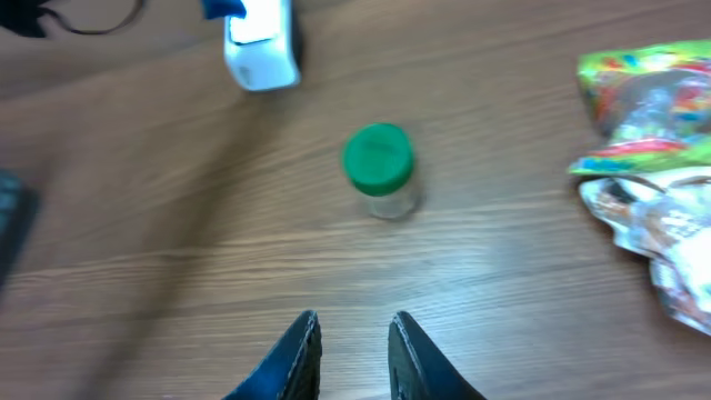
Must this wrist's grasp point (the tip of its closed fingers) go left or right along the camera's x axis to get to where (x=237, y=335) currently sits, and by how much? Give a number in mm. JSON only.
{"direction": "left", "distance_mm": 121}

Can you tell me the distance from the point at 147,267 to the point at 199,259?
75 millimetres

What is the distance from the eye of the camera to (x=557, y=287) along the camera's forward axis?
12.41 inches

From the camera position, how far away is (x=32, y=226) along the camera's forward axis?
0.534m

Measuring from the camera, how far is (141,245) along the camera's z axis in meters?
0.462

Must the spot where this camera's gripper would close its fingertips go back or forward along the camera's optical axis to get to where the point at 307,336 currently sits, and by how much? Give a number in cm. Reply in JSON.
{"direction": "back", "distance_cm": 1.7}

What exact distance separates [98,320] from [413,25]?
55.7 centimetres

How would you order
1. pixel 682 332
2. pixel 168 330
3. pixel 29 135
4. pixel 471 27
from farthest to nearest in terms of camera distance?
pixel 29 135, pixel 471 27, pixel 168 330, pixel 682 332

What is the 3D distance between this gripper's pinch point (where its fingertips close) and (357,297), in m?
0.272

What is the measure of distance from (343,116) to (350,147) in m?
0.141

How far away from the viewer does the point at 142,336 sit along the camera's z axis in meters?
0.406

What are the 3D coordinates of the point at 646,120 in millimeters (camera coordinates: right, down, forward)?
(242, -64, 293)

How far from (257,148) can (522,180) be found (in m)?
0.324

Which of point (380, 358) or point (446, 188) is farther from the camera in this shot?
point (446, 188)

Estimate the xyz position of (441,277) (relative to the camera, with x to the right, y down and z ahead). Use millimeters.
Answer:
(85, 76, 345)

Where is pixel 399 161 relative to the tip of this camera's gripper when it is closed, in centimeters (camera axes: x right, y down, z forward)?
(4.1, -6.7, 22.0)

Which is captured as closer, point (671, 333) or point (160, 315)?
point (671, 333)

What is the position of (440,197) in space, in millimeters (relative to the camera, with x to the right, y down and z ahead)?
(93, -1, 380)

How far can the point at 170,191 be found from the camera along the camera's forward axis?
0.489 meters

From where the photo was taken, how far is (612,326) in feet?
0.958

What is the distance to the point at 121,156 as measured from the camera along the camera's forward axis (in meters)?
0.548

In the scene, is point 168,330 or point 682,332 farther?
point 168,330

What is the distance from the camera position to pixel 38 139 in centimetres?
62.9

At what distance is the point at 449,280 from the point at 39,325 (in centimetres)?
50.7

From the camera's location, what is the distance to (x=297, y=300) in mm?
374

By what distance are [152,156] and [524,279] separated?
20.19 inches

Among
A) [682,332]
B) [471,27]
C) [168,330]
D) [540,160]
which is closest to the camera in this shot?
[682,332]
